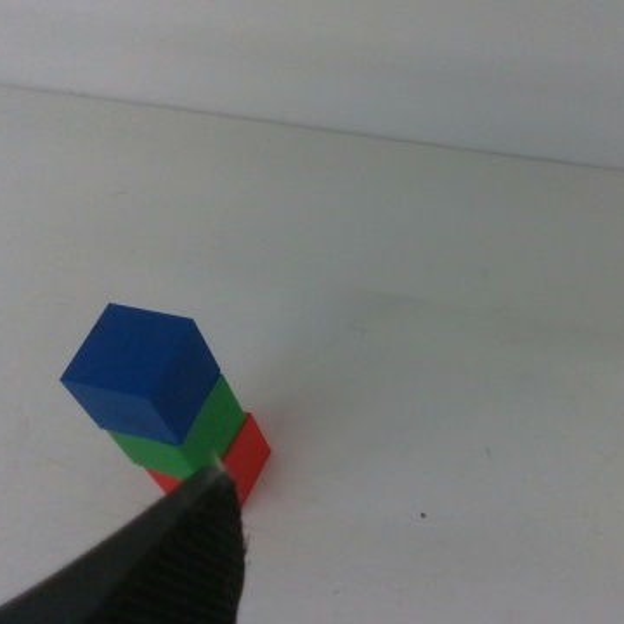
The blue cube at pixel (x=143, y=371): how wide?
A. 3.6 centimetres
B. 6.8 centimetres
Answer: B
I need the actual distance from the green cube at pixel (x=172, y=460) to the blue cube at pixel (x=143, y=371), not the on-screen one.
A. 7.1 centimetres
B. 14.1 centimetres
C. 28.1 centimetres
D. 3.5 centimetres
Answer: A
